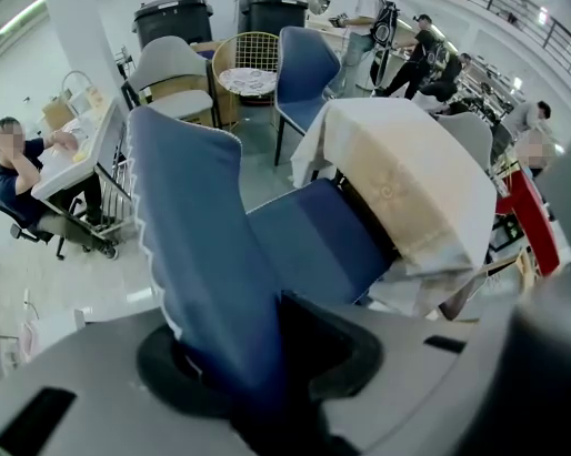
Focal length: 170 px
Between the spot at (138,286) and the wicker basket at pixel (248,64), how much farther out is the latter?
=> roughly 16.1 centimetres
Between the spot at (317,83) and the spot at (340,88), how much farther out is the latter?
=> roughly 127.2 centimetres
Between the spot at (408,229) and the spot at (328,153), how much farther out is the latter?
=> roughly 15.4 centimetres
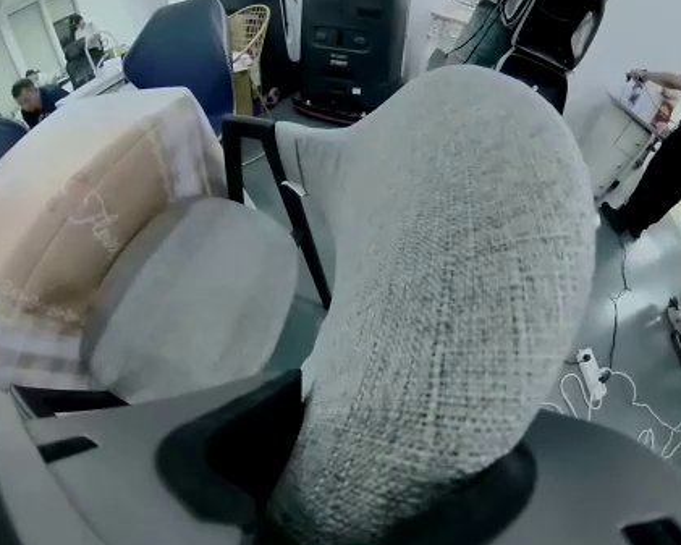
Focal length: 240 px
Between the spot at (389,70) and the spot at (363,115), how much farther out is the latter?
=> roughly 20.0 centimetres
